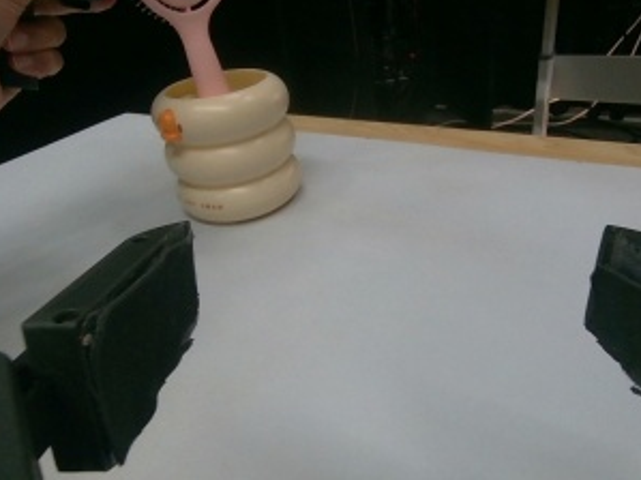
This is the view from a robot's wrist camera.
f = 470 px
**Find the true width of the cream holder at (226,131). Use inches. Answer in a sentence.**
Width-wise, the cream holder at (226,131) comes in at 3.8 inches.

